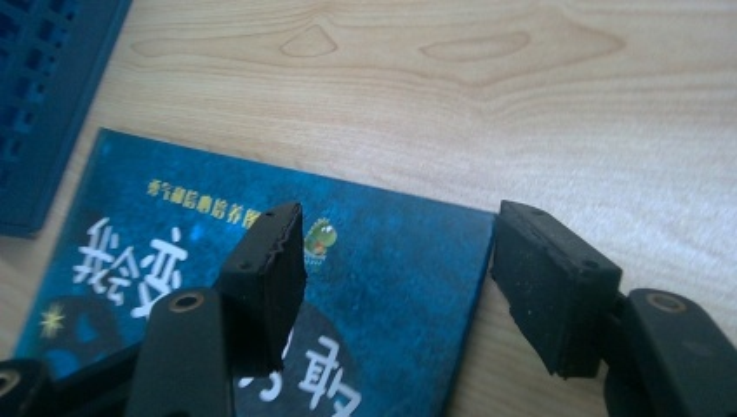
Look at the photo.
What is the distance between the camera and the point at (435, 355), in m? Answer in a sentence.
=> The distance from the camera to the point at (435, 355) comes out to 0.089 m.
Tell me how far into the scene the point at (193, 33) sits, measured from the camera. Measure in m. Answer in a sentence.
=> Looking through the camera, the point at (193, 33) is about 0.204 m away.
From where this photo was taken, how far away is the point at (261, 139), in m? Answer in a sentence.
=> The estimated depth of the point at (261, 139) from the camera is 0.161 m.
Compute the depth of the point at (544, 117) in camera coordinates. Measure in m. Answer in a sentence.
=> Looking through the camera, the point at (544, 117) is about 0.111 m away.
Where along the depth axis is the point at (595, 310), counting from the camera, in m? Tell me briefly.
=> The depth of the point at (595, 310) is 0.066 m.
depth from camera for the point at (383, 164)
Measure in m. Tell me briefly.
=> The depth at the point at (383, 164) is 0.132 m.
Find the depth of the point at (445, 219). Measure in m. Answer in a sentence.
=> The picture puts the point at (445, 219) at a depth of 0.096 m.
